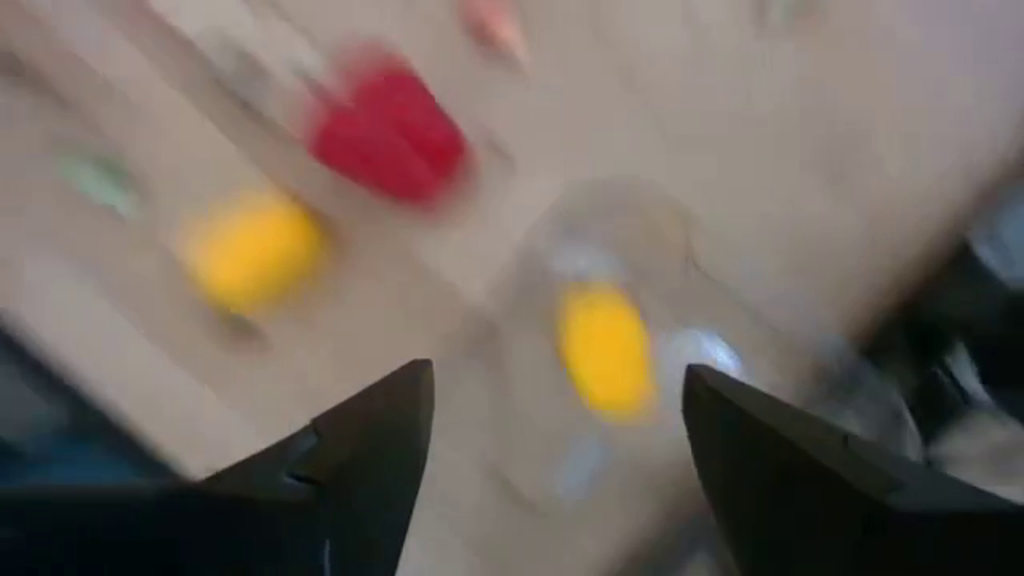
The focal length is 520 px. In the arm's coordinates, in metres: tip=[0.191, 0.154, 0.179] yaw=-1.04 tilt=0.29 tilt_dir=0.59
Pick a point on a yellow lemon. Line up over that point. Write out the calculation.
Yellow lemon: at (602, 330)
Where the gripper would land: (541, 300)
Error right in the picture ~ 0.030 m
Error up in the picture ~ -0.012 m
Picture right, in the arm's axes = (cos(yaw), sin(yaw)) = (cos(-1.04), sin(-1.04)) = (0.506, -0.862)
Picture up, in the arm's axes = (-sin(yaw), cos(yaw)) = (0.862, 0.506)
Move = error right * picture right + error up * picture up = 0.030 * (0.506, -0.862) + (-0.012) * (0.862, 0.506) = (0.005, -0.032) m
Goal = tip + move = (0.191, 0.154) + (0.005, -0.032) = (0.196, 0.122) m
Distance to move = sqrt(0.005**2 + (-0.032)**2) = 0.032 m
Lined up to begin with (within 0.02 m)? 0.032 >= 0.02, so no
